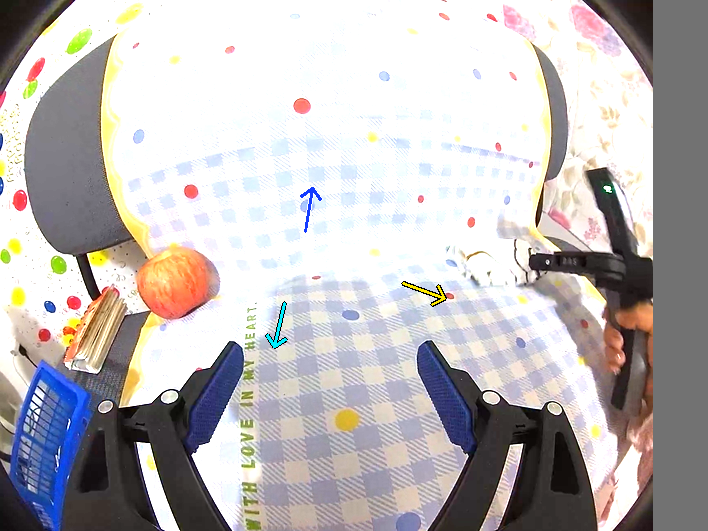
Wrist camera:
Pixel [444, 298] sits 0.22 m from the camera.
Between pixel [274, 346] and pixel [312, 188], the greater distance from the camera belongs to pixel [312, 188].
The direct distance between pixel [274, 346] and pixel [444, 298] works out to 0.16 m.
